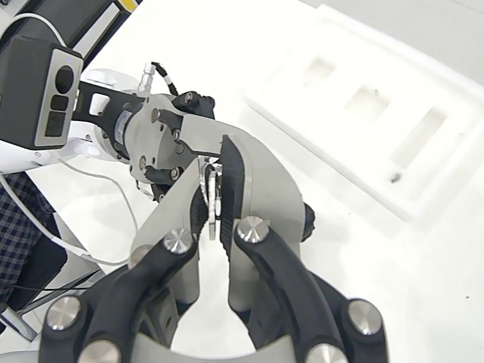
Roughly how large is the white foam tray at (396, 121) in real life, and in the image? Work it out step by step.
True size ≈ 30.7 cm
Edge pixels: (295, 42), (460, 165)
Size in pixels = √((460 - 295)² + (165 - 42)²) = 206 px
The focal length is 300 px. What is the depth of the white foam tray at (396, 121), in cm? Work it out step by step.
Depth = focal length × true size / size in pixels = 300 × 30.7 / 206 = 44.7 cm
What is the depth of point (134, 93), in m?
0.298
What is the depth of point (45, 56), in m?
0.181
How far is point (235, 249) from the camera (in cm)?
8.8
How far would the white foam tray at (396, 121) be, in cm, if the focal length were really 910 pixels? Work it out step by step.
Depth = focal length × true size / size in pixels = 910 × 30.7 / 206 = 135.6 cm
